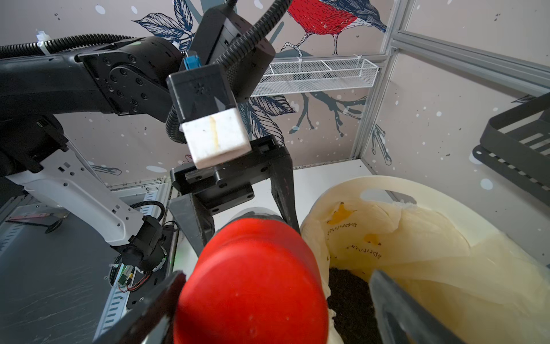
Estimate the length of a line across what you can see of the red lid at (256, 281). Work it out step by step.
Real size ≈ 5.3 cm
Opposite edges: (187, 281), (320, 281)
Size in the image = 320 − 187 = 133 px
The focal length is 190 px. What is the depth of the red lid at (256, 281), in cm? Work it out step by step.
Distance from the camera = focal length × real size ÷ size in the image = 190 × 5.3 ÷ 133 = 7.6 cm
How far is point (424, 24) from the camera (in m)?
0.511
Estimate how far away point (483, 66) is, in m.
0.376
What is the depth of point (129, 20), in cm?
45.3
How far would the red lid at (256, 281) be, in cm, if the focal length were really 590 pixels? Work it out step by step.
Distance from the camera = focal length × real size ÷ size in the image = 590 × 5.3 ÷ 133 = 23.5 cm
